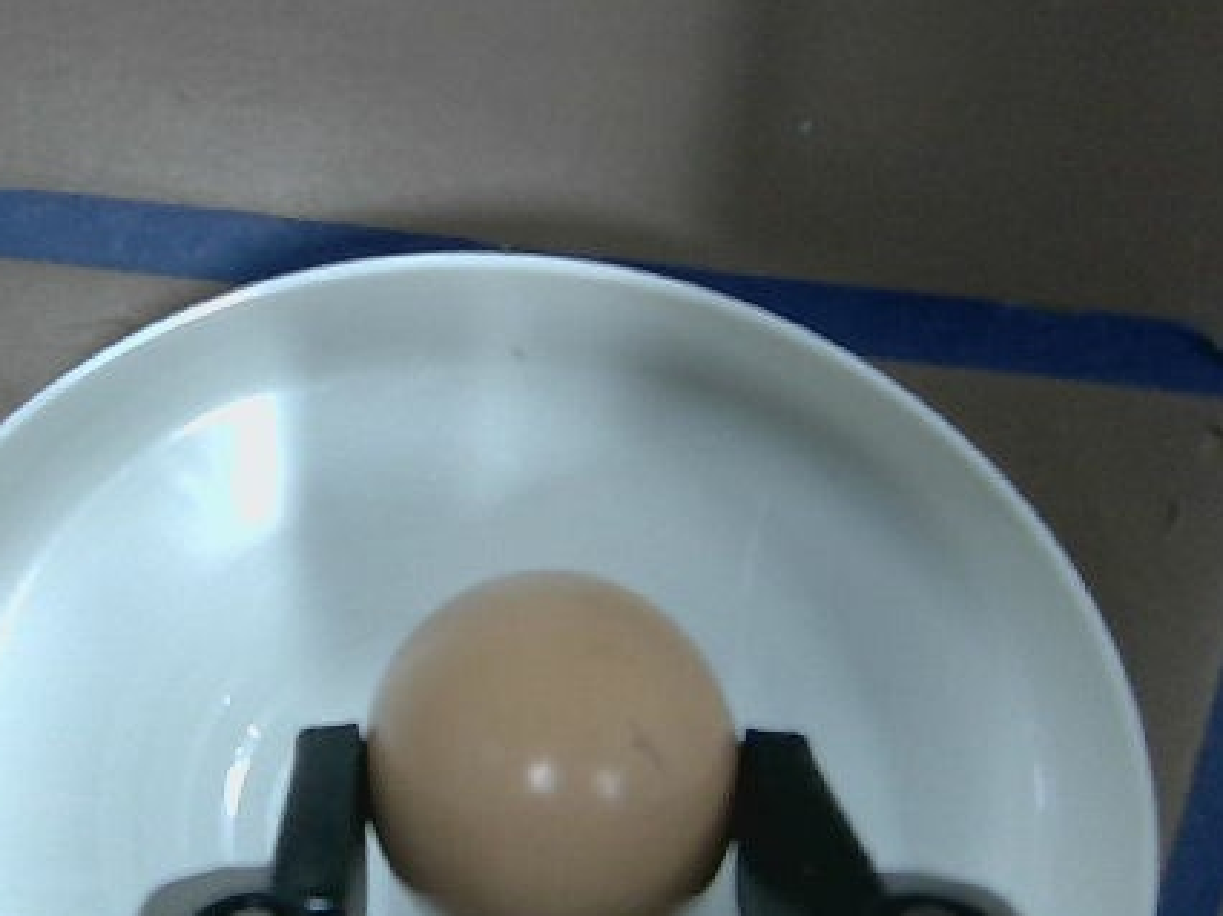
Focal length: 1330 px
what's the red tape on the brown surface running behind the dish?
The tape-like strip there is blue, not red.

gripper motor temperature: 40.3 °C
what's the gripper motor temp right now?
40.3 °C

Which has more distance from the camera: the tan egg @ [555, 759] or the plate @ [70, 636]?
The plate

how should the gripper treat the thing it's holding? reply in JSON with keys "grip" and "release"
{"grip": "light, steady force, since the shell can crack", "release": "lower it until it touches down, then open the jaws slowly"}

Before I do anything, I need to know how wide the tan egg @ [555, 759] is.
4.0cm

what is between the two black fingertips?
A brown egg is between them.

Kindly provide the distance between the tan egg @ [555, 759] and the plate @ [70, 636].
9.0cm

